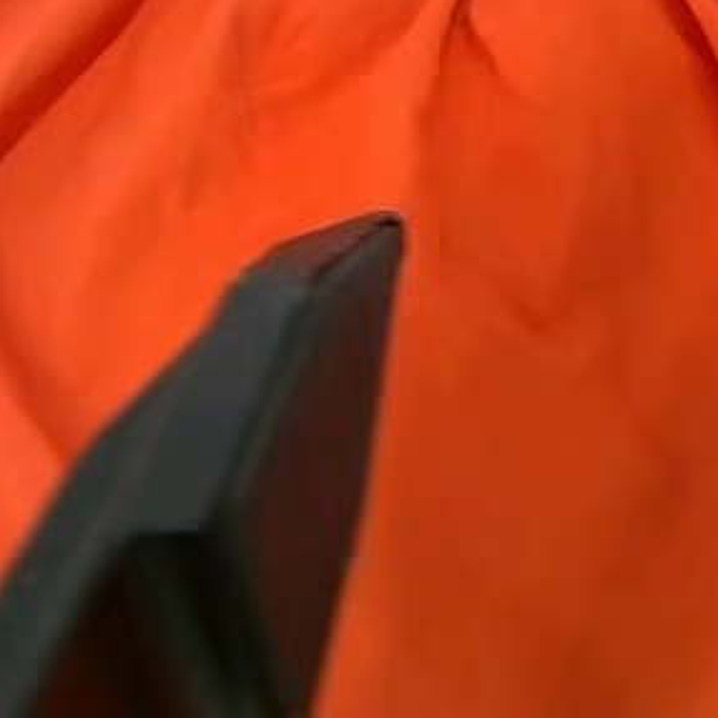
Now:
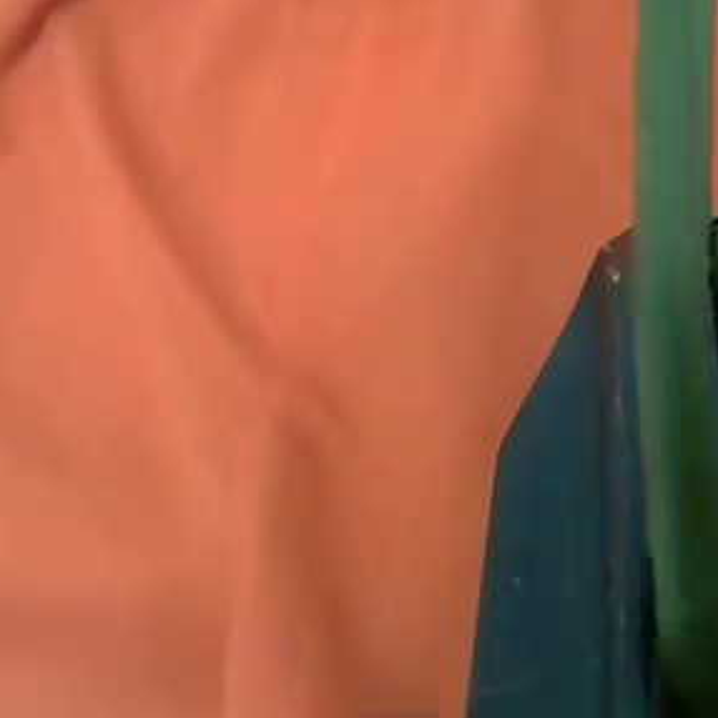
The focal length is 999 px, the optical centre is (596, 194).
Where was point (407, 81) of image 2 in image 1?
hidden
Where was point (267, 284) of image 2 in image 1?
hidden
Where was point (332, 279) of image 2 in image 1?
hidden
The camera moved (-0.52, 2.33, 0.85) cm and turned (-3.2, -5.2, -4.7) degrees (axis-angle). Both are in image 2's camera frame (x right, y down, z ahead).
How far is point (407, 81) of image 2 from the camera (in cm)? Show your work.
Same point in image 1: hidden, so can't triangulate
Depth by eye ≈ 21.0 cm
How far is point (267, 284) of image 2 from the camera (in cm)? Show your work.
Same point in image 1: hidden, so can't triangulate
Depth by eye ≈ 19.5 cm
